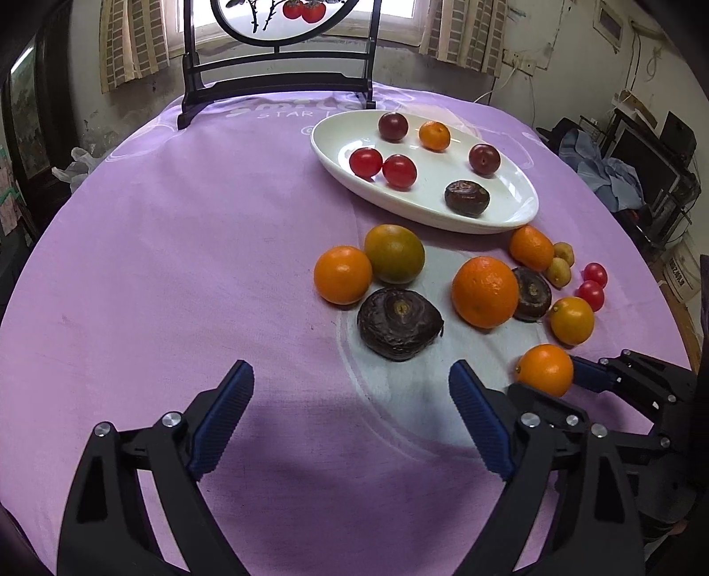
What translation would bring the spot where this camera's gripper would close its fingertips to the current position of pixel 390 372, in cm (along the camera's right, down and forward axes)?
(2.3, 1.0, 1.5)

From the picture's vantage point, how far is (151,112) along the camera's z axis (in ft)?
2.513

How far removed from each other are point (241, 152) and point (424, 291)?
0.867ft

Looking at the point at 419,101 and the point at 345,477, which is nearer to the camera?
the point at 345,477

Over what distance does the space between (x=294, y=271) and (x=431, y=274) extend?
9.8 centimetres

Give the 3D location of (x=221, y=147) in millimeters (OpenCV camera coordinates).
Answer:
(-163, -183, 283)

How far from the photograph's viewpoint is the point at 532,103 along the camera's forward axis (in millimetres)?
855

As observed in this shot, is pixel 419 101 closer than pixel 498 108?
Yes

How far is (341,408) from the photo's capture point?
5.20 inches

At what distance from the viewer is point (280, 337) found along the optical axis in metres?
0.153

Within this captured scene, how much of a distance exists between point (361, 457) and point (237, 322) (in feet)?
0.344

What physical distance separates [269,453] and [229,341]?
0.068m

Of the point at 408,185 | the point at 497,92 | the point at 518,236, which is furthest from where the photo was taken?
the point at 497,92

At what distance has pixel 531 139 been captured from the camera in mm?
428

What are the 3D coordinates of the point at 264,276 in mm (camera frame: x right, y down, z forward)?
(-58, -10, 177)

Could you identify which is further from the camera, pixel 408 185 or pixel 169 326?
pixel 408 185

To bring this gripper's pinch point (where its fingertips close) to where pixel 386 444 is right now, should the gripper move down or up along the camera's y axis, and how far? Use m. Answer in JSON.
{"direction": "down", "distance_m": 0.043}

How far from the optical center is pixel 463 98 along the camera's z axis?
0.898 metres

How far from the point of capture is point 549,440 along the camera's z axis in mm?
55

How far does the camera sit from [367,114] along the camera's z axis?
30.7 cm

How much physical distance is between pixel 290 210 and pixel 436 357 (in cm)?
16.2

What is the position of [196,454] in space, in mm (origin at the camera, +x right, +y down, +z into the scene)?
(-44, 47, 59)

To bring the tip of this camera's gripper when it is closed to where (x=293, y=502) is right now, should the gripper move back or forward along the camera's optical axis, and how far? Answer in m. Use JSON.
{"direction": "back", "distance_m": 0.030}

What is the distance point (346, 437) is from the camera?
0.123 metres

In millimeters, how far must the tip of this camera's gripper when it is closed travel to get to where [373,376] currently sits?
22

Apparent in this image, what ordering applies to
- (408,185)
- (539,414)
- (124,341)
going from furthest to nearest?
(408,185)
(124,341)
(539,414)

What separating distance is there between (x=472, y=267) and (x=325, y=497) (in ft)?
0.497
